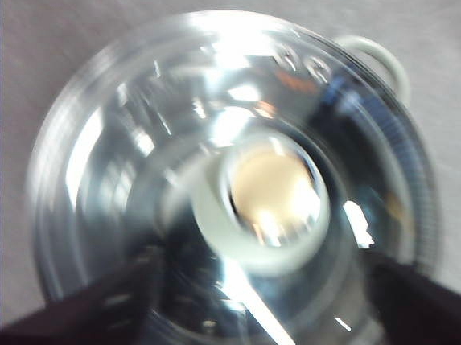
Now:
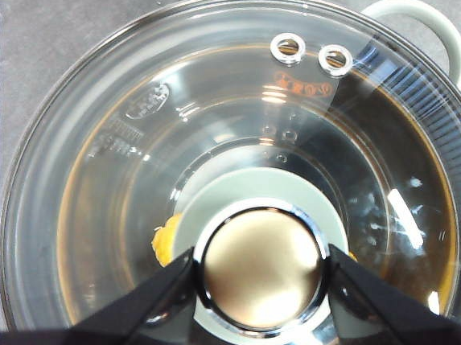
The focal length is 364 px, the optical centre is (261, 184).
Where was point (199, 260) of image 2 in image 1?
moved
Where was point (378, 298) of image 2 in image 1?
on the gripper
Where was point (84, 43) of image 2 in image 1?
[87, 50]
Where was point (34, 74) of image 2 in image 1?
[37, 70]
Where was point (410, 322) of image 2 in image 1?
on the gripper
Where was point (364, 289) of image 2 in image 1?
on the gripper
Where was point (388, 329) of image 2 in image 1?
on the gripper
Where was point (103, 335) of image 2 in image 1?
on the gripper
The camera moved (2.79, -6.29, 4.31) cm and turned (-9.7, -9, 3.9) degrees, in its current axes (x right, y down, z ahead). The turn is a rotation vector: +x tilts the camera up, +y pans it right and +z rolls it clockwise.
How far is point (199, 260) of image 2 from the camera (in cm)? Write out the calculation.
In image 1: it moved, so can't triangulate
Estimated depth ≈ 11.6 cm
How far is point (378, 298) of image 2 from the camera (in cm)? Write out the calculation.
In image 1: it moves with the camera, so can't triangulate
Estimated depth ≈ 9.1 cm
